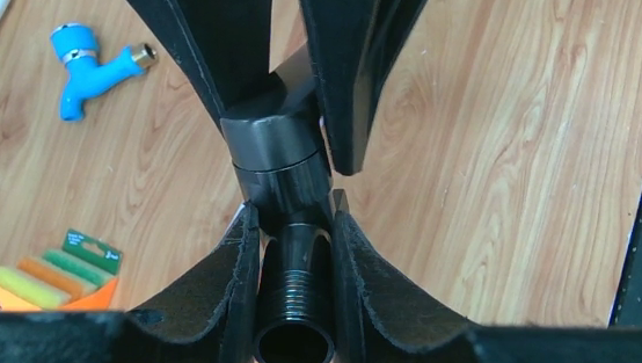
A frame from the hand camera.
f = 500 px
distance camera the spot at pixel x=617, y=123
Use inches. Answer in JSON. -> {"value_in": 13.3}
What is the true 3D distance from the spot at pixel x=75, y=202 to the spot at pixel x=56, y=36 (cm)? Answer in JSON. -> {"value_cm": 15.3}
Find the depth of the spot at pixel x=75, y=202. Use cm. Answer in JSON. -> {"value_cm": 45.9}
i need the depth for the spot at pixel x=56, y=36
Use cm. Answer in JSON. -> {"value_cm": 44.2}
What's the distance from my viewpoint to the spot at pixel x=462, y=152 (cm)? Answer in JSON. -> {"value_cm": 36.4}
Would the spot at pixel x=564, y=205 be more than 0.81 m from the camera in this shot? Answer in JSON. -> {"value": false}
